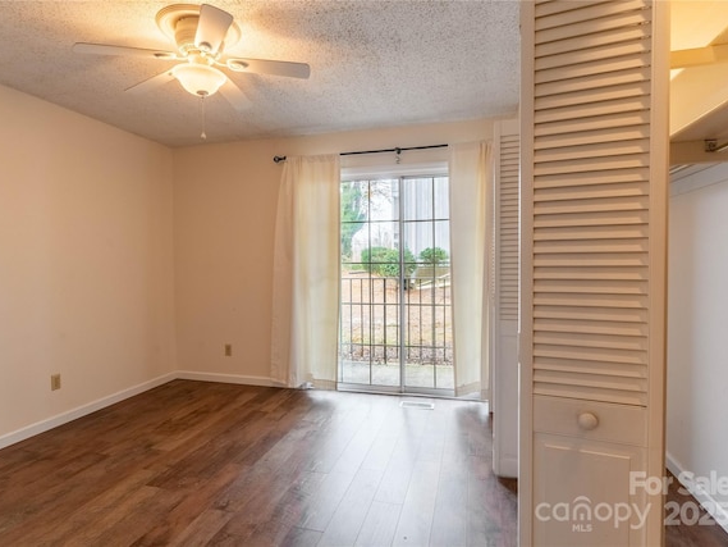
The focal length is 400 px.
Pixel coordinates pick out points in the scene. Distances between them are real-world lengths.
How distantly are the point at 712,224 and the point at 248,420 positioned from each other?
306cm

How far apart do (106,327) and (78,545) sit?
2.06 metres

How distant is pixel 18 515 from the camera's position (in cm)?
190

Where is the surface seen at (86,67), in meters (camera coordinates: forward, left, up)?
(2.35, 1.66, 1.23)

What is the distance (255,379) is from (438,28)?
10.8 ft

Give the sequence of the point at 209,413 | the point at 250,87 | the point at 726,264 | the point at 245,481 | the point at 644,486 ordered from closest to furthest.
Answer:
the point at 644,486
the point at 726,264
the point at 245,481
the point at 250,87
the point at 209,413

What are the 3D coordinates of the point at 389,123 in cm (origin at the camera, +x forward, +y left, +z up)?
(350, -22, 130)

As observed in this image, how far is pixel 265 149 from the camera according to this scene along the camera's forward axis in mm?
3866

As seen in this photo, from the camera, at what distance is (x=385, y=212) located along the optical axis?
373cm

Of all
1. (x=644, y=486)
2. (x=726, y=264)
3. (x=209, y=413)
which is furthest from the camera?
(x=209, y=413)

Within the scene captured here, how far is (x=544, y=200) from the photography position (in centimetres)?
103

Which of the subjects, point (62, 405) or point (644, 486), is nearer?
point (644, 486)

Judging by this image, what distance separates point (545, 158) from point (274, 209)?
10.3 feet

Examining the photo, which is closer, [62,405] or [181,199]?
[62,405]

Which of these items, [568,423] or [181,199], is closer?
[568,423]

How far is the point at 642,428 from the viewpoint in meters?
0.98

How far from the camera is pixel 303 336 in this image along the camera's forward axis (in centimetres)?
374

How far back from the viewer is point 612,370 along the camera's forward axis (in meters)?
0.99

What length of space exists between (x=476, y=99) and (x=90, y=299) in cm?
343

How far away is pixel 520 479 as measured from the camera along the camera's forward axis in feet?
3.58

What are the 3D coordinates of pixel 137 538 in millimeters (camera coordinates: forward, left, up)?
(1743, 1001, -1169)

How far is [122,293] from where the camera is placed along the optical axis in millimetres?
3533

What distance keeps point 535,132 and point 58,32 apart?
237 cm
